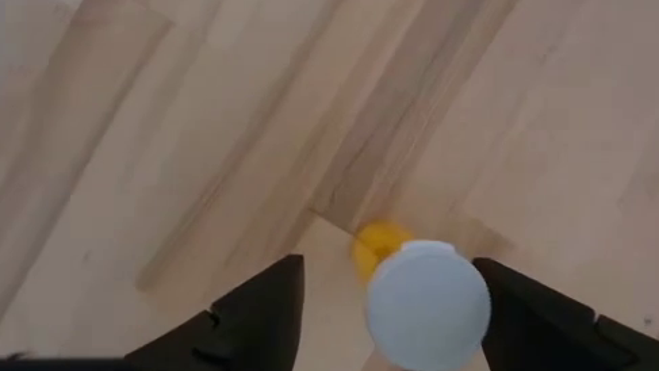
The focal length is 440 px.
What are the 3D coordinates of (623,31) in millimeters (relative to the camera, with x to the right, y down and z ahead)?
(102, -53, 148)

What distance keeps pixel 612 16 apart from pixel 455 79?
6.0cm

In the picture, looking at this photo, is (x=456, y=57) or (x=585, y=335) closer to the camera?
(x=585, y=335)

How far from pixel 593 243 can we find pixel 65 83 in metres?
0.185

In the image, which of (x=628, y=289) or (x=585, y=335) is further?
(x=628, y=289)

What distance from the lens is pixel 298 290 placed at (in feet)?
0.322

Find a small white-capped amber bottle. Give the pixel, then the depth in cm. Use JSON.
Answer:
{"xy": [426, 303], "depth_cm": 8.7}

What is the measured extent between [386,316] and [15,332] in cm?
13.1

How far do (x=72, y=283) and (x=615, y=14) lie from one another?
204 mm

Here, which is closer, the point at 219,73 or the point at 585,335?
the point at 585,335

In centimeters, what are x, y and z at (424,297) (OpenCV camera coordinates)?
(1.9, 2.3, 8.7)

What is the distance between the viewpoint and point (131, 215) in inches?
5.73

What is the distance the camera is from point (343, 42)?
0.475 ft

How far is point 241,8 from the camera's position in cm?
14.3

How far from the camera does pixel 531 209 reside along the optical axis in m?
0.150

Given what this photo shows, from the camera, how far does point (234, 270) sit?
0.485ft

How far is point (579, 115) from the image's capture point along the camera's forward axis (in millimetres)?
149

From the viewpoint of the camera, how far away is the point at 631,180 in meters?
0.151
